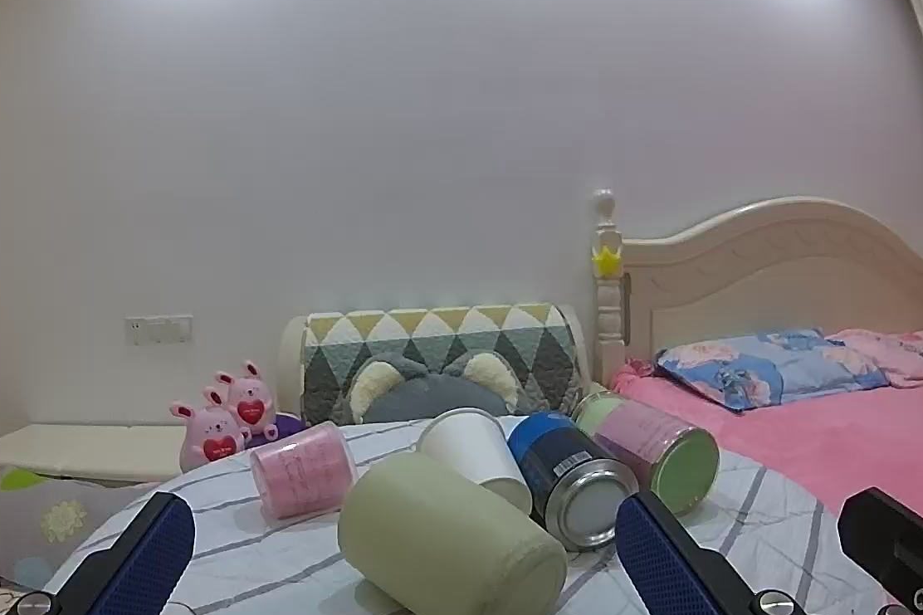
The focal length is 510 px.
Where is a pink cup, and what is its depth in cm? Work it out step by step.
Position in the image: (304, 470)
Opposite edges: (256, 489), (354, 461)
Apparent size = sqrt((354 - 256)^2 + (489 - 461)^2) = 102 px
Physical size ≈ 7.5 cm
Depth = focal length * physical size / apparent size = 510 * 7.5 / 102 = 37.5 cm
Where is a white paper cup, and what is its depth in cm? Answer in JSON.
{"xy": [479, 453], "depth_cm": 32.3}
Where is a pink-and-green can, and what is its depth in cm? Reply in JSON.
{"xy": [653, 453], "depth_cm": 31.5}
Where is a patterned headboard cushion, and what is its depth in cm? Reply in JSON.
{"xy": [446, 341], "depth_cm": 118.7}
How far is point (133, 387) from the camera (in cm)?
144.1
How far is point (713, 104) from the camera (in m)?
1.191
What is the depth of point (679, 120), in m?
1.210
